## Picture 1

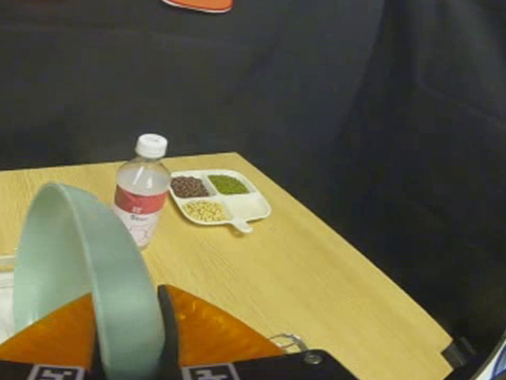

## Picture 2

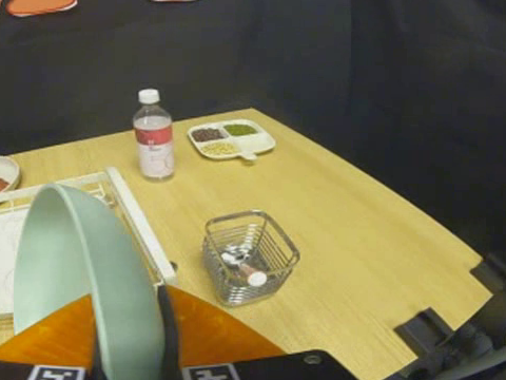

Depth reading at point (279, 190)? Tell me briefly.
It's 60.1 cm away.

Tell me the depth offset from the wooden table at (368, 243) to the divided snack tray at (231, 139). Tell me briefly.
By about 18.3 cm.

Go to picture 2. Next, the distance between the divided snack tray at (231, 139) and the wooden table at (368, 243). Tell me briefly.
Roughly 35.9 cm in a straight line.

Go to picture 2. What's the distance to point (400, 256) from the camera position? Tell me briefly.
It's roughly 49.8 cm from the lens.

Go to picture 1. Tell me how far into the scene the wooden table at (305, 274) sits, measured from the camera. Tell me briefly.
51.3 cm.

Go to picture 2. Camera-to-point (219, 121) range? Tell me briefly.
80.6 cm from the camera.

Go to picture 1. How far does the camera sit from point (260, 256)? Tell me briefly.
50.9 cm from the camera.

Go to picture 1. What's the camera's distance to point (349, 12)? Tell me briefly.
It's 76.8 cm away.

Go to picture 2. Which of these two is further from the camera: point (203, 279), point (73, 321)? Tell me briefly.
It's point (203, 279).

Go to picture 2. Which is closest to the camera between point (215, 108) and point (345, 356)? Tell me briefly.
Point (345, 356), it seems.

